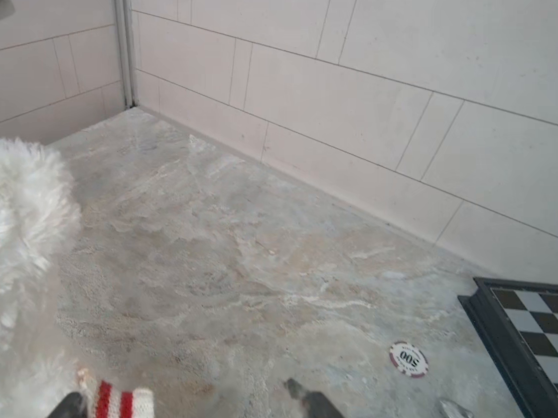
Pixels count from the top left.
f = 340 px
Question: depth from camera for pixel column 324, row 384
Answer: 39.1 centimeters

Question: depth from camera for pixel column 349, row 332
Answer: 44.9 centimeters

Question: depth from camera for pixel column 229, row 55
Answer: 65.6 centimeters

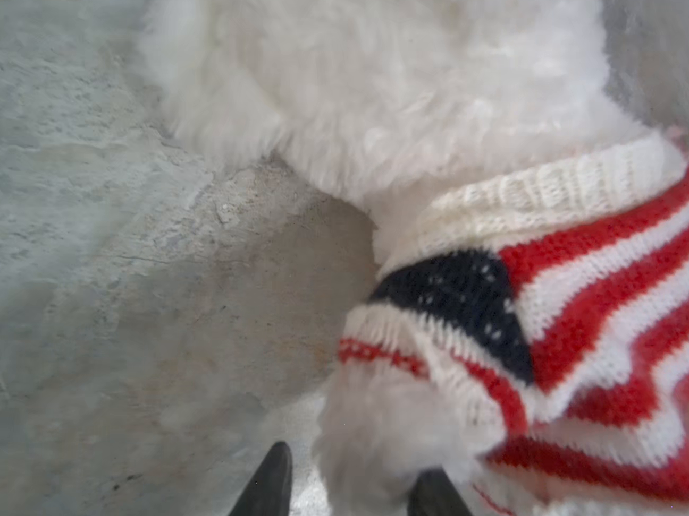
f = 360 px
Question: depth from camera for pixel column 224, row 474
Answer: 13.3 centimeters

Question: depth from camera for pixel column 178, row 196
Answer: 14.1 centimeters

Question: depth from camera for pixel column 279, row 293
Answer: 14.7 centimeters

